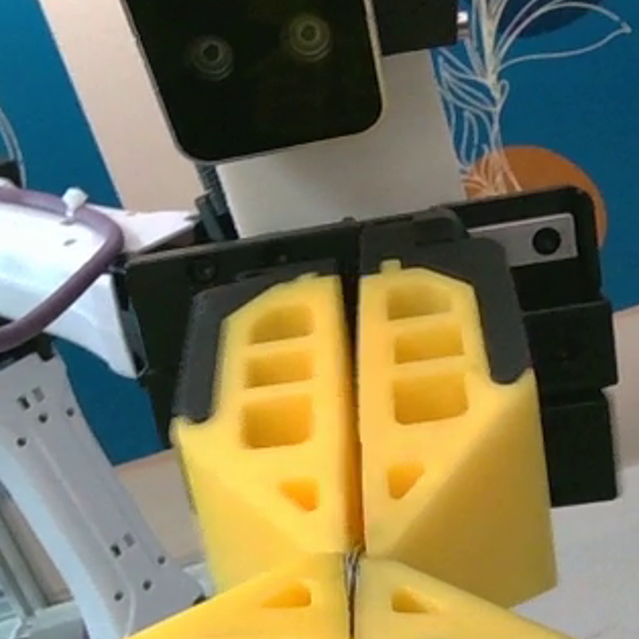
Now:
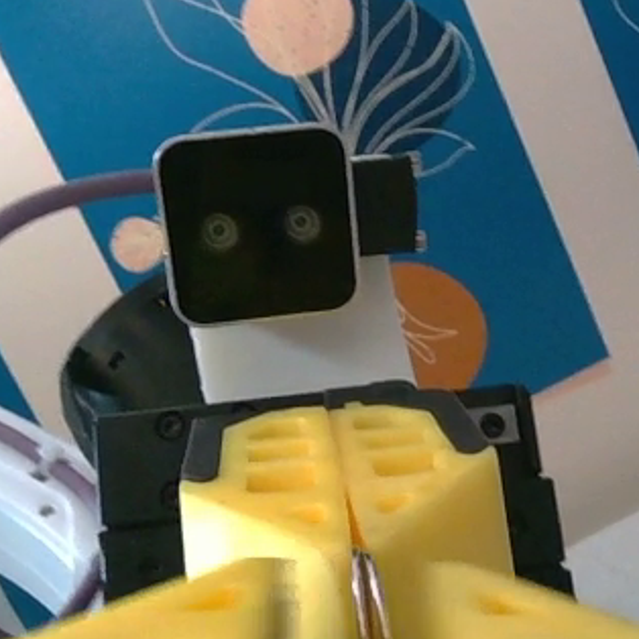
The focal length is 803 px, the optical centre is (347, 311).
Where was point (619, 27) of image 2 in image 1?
out of view
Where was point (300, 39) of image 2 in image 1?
out of view
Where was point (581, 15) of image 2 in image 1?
out of view
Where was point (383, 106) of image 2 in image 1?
out of view
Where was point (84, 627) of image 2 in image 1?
on the gripper
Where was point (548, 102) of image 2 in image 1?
out of view
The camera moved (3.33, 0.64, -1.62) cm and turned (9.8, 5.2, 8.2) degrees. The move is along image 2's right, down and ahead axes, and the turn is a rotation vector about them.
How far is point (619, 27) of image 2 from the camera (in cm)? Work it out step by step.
Match in image 1: out of view, so can't triangulate
Estimated depth ≈ 79.3 cm
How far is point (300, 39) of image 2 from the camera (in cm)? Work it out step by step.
Match in image 1: out of view, so can't triangulate
Estimated depth ≈ 74.8 cm
